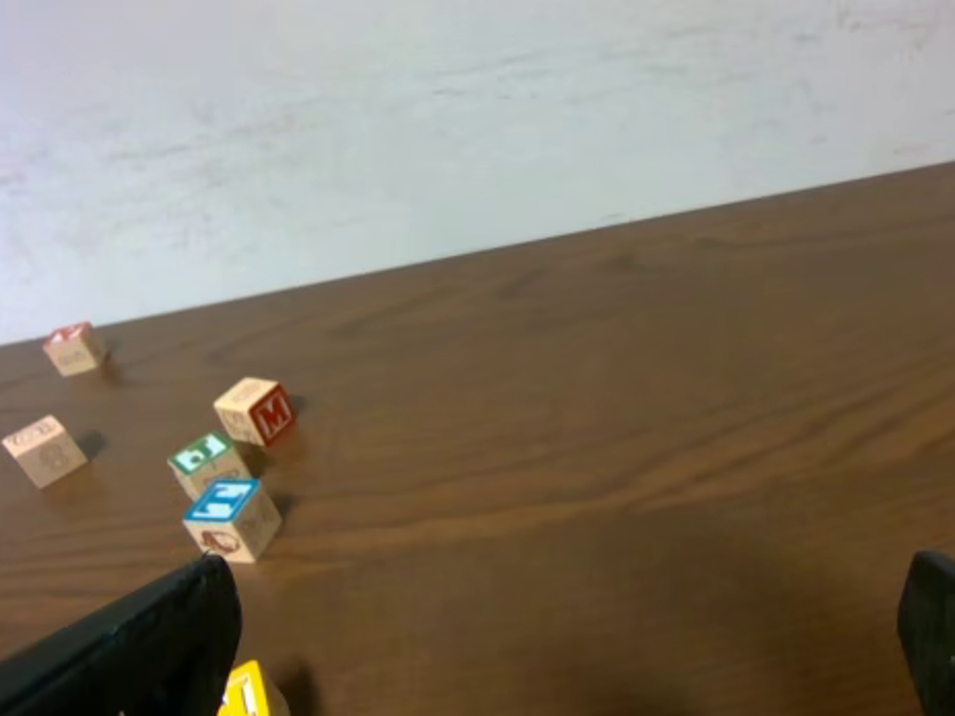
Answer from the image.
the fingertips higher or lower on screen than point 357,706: higher
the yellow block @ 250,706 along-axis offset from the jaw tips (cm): 9.3
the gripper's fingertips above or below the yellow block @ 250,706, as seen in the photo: above
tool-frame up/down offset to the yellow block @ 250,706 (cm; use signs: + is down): 13.7
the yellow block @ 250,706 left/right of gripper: left
